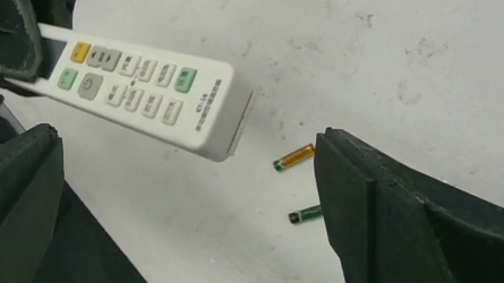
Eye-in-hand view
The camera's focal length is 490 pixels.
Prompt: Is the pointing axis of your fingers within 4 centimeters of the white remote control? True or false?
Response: true

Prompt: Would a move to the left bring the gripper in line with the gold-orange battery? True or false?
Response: false

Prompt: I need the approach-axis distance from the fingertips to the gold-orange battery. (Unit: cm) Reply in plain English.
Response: Still 16.3 centimeters.

